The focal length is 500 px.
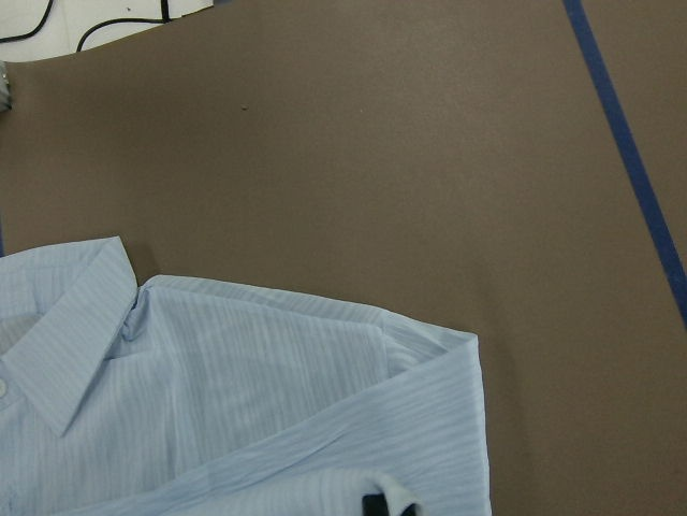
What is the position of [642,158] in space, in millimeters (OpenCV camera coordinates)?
(172, -56, 286)

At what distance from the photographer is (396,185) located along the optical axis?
30.3cm

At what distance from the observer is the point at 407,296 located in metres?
0.290

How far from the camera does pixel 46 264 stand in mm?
320

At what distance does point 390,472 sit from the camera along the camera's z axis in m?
0.270

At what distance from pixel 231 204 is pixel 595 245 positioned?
218mm

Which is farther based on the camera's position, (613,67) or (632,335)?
(613,67)

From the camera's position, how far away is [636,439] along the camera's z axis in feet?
0.855

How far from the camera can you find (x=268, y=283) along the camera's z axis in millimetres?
303

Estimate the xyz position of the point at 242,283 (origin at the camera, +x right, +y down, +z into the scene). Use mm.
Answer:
(-63, 16, 305)

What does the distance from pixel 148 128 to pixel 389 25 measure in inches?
6.78

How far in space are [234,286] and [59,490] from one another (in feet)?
0.523

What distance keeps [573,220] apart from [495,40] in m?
0.123

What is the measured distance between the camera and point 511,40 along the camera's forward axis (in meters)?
0.308

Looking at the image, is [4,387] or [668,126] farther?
[4,387]

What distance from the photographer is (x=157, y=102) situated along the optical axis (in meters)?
0.333

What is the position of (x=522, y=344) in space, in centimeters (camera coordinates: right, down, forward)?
(9.9, 4.9, 27.7)

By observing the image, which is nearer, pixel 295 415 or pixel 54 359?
pixel 295 415

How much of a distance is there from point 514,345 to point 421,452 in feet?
0.255

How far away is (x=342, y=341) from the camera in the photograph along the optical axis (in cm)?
28.8

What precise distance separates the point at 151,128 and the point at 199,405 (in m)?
0.182
